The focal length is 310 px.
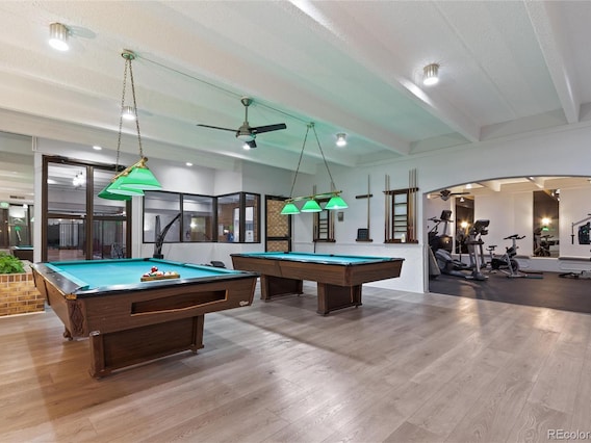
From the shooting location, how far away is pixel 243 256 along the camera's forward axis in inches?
242

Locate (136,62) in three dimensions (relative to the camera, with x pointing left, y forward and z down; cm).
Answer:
(181, 348, -181)

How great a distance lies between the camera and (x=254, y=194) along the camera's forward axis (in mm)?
8613

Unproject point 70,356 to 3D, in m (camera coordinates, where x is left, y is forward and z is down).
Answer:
(2.36, 3.17, 1.41)

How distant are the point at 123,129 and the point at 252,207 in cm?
406

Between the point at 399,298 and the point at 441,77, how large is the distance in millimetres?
4059

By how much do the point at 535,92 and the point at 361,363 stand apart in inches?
179

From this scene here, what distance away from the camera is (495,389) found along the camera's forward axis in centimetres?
262

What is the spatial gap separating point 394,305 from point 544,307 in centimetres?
255

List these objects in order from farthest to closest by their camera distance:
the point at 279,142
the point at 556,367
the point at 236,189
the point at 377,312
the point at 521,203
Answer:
the point at 521,203
the point at 236,189
the point at 279,142
the point at 377,312
the point at 556,367

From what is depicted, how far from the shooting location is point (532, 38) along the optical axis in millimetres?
3283

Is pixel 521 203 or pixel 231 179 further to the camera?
pixel 521 203

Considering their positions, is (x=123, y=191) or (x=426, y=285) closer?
(x=123, y=191)

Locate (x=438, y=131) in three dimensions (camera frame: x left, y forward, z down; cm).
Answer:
(-286, 640, -180)

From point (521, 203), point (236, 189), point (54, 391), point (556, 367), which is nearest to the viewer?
point (54, 391)

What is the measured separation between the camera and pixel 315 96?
15.0 ft

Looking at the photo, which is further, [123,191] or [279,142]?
[279,142]

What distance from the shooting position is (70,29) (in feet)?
9.36

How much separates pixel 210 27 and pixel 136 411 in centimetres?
317

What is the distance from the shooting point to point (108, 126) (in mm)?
4993

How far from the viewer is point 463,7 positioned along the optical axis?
2.80m

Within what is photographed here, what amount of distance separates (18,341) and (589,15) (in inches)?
270

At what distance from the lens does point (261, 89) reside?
388cm
